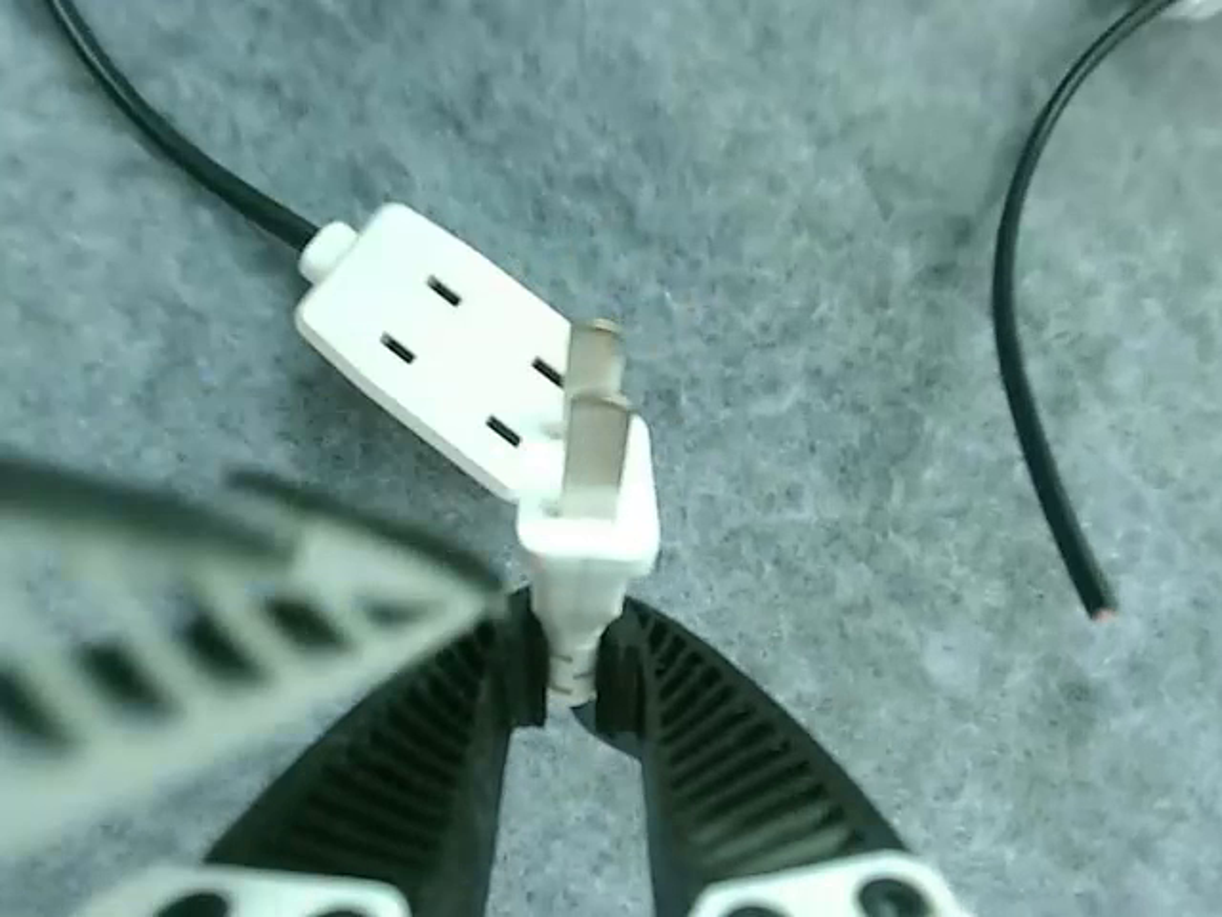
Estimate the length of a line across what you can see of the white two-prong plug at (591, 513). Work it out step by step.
Physical size ≈ 1.7 cm
Edge pixels: (518, 519), (655, 508)
Apparent size = sqrt((655 - 518)^2 + (519 - 508)^2) = 137 px
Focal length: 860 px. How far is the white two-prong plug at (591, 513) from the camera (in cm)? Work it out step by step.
Depth = focal length * physical size / apparent size = 860 * 1.7 / 137 = 10.7 cm
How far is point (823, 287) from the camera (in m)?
0.161
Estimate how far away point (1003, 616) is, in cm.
16.3
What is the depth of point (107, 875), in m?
0.153
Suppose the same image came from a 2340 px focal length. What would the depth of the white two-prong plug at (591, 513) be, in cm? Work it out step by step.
Depth = focal length * physical size / apparent size = 2340 * 1.7 / 137 = 29.0 cm
